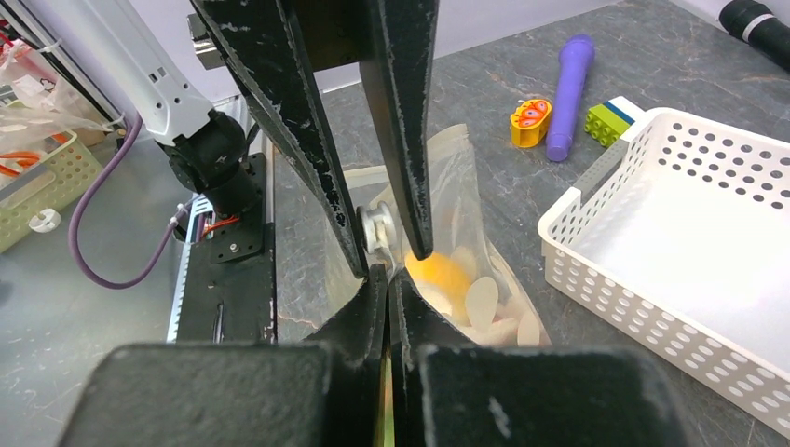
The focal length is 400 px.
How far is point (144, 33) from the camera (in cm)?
37.9
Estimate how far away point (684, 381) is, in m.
0.325
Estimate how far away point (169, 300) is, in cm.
49.0
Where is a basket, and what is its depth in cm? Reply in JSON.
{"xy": [667, 247], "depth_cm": 39.6}
